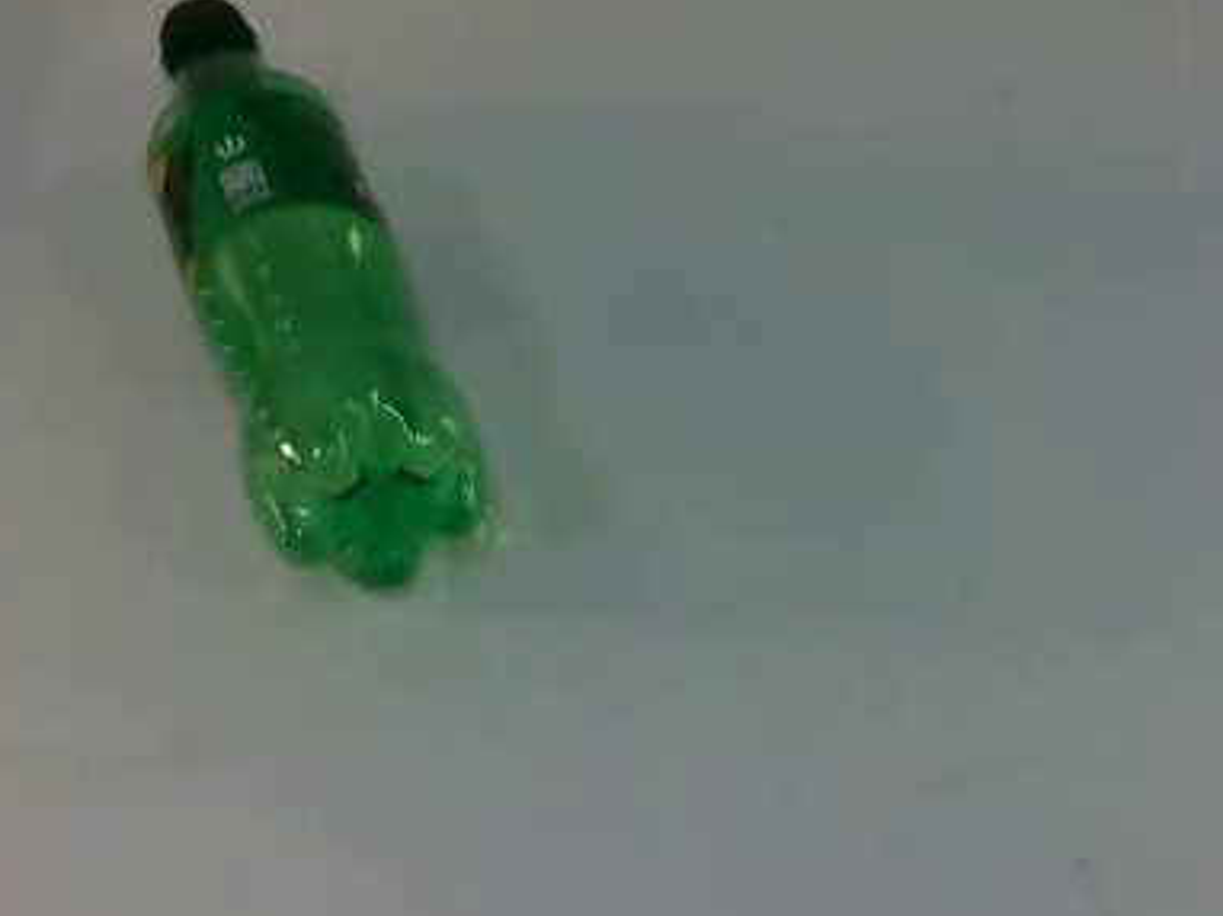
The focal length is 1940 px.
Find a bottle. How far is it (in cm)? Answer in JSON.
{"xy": [363, 449], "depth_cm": 50.0}
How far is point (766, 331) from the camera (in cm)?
59.1
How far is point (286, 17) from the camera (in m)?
0.705
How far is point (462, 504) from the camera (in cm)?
51.8
